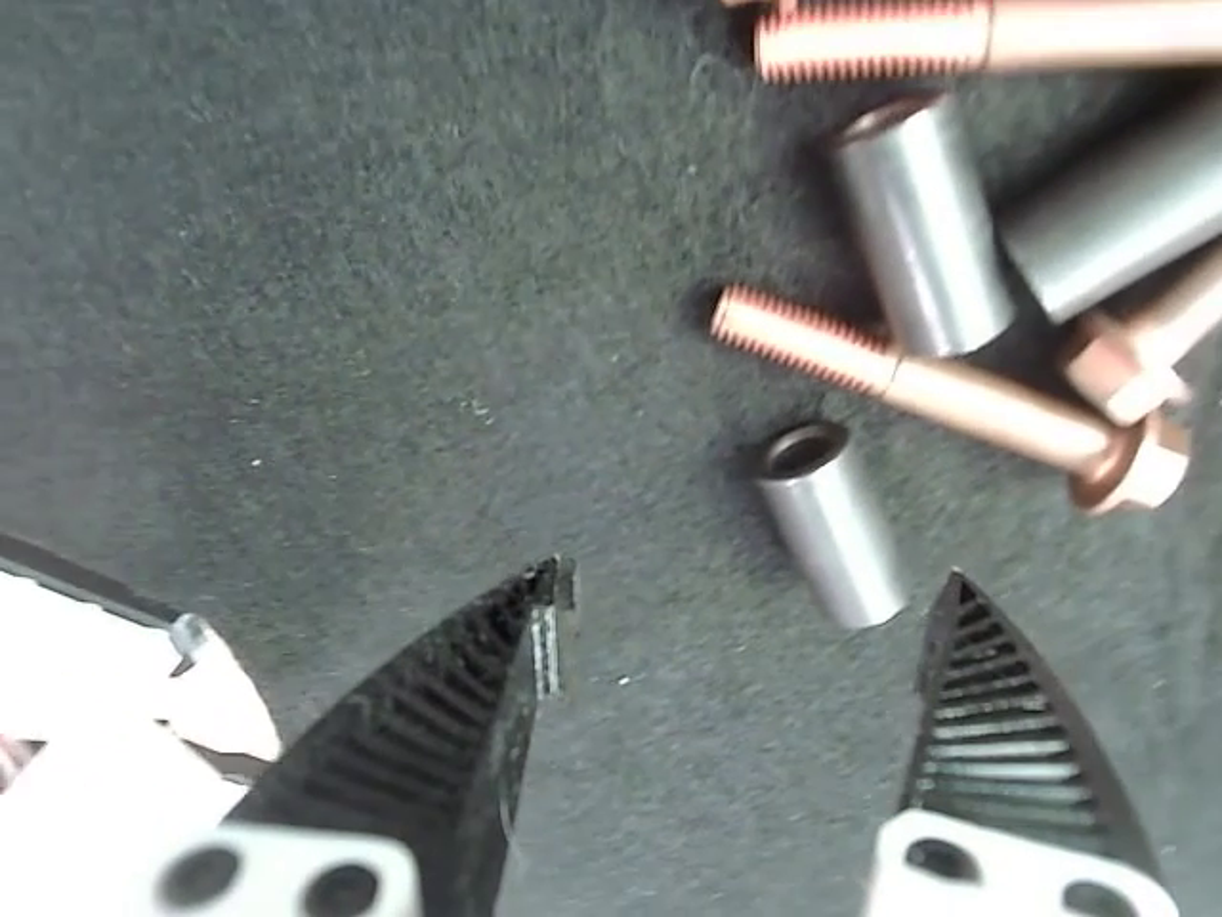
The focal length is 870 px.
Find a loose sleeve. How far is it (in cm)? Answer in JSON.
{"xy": [835, 530], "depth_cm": 16.6}
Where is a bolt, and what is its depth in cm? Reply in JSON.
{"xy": [921, 388], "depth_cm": 15.0}
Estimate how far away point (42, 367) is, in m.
0.168
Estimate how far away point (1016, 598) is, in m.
0.182
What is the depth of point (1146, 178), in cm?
12.4
